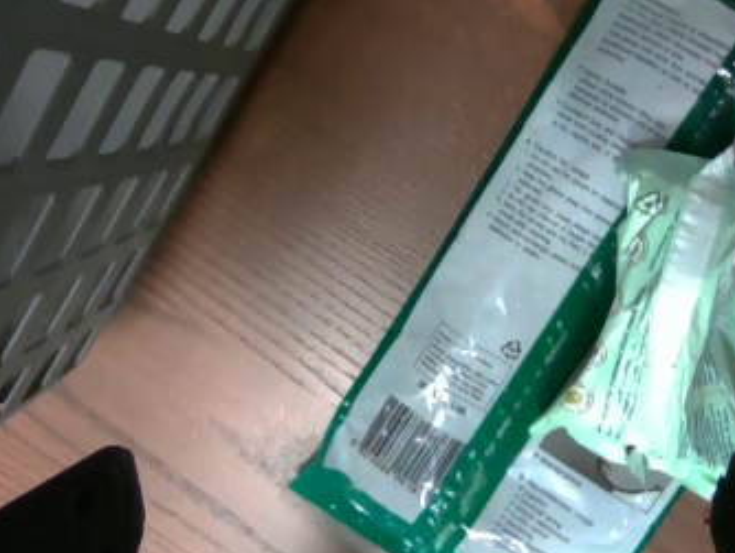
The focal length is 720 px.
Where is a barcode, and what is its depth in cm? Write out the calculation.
Location: (412, 452)
Endpoints: (372, 424), (446, 473)
Apparent size = sqrt((446 - 372)^2 + (473 - 424)^2) = 89 px
Physical size: about 3.6 cm
Depth = focal length * physical size / apparent size = 720 * 3.6 / 89 = 29.1 cm
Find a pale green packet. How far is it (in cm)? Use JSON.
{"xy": [648, 408], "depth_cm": 24.2}
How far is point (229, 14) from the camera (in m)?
0.208
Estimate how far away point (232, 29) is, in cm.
21.8
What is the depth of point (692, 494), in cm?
29.6
